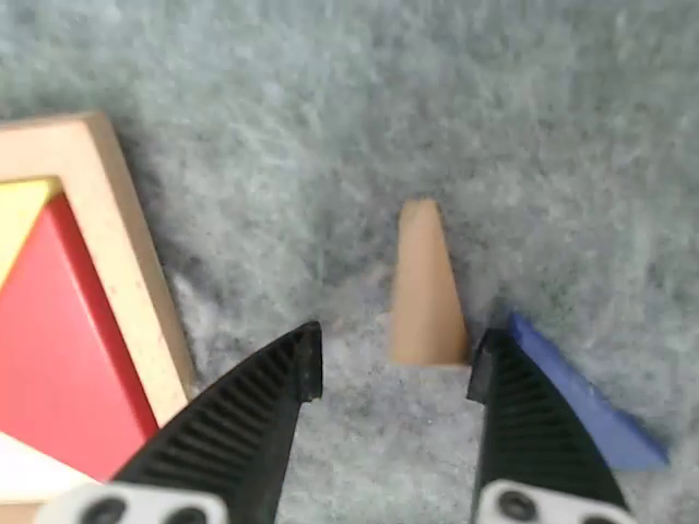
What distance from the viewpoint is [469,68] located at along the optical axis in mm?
95

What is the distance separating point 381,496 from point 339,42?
0.414ft

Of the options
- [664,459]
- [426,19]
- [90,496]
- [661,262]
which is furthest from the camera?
[664,459]

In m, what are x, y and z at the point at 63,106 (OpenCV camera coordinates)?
(-0.060, -0.032, 0.100)

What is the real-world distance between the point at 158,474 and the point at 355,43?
0.272ft

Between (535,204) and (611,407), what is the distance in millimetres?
61

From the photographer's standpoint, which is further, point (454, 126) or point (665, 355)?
point (665, 355)

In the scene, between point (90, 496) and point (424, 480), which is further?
point (424, 480)

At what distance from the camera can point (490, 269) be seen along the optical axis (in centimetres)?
11.4

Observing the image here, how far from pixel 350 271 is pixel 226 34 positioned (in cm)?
5.5

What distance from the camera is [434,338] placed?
117 mm

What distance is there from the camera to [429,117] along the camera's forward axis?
0.099 meters

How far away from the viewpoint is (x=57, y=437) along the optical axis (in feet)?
0.416

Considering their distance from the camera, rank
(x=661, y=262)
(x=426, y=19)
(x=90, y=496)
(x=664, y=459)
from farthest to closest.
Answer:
(x=664, y=459) > (x=661, y=262) > (x=426, y=19) > (x=90, y=496)

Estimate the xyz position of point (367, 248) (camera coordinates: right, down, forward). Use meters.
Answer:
(0.002, -0.003, 0.112)

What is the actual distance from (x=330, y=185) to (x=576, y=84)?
52 millimetres

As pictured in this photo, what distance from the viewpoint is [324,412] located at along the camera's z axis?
0.443 ft

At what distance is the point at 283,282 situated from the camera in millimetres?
117

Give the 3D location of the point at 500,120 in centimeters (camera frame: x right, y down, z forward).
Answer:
(2.8, -2.8, 9.9)

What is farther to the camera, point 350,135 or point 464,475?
point 464,475

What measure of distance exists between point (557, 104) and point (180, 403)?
0.358 feet

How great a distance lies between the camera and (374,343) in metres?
0.124

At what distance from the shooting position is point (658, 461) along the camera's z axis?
131 millimetres
